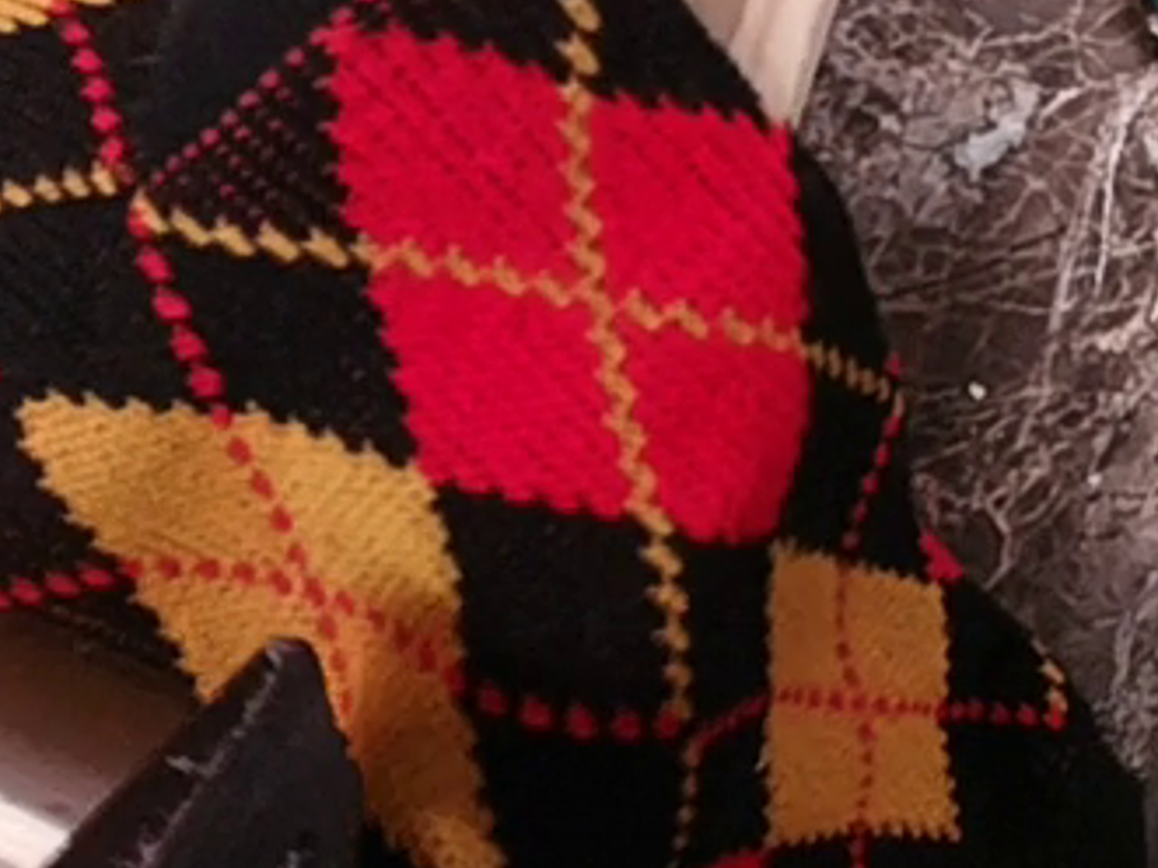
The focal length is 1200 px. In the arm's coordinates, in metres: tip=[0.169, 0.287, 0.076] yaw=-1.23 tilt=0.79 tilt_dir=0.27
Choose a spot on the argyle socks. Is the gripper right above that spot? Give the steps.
Argyle socks: pixel (495, 299)
Spot straight below the gripper: (721, 638)
Gap right in the picture ≈ -0.019 m
Gap up in the picture ≈ 0.030 m
Picture right, in the arm's axes = (cos(yaw), sin(yaw)) = (cos(-1.23), sin(-1.23)) = (0.334, -0.942)
Picture up, in the arm's axes = (-sin(yaw), cos(yaw)) = (0.942, 0.334)
Move = gap right * picture right + gap up * picture up = -0.019 * (0.334, -0.942) + 0.030 * (0.942, 0.334) = (0.022, 0.028) m
Target = tip + move = (0.169, 0.287) + (0.022, 0.028) = (0.191, 0.315) m
Distance to move = sqrt(0.022^2 + 0.028^2) = 0.036 m
Lined up (within 0.02 m)? 0.036 >= 0.02, so no
